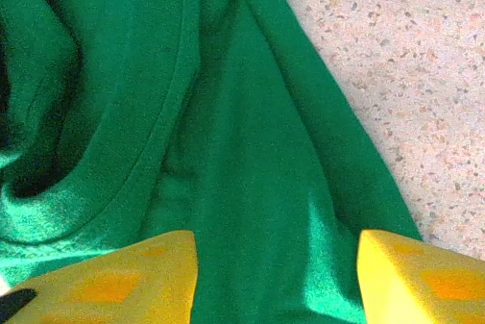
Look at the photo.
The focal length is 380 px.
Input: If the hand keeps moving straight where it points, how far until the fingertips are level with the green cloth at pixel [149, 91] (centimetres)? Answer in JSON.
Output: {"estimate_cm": 5}
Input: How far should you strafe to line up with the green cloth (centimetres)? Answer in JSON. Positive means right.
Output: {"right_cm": -5}
